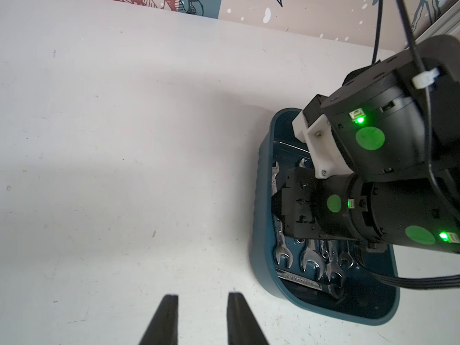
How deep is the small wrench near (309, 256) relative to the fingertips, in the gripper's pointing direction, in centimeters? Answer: 16.3 centimeters
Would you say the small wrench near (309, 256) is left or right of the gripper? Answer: Right
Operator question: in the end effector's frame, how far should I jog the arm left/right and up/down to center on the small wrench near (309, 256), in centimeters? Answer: 13.9 centimeters to the right / 14.4 centimeters down
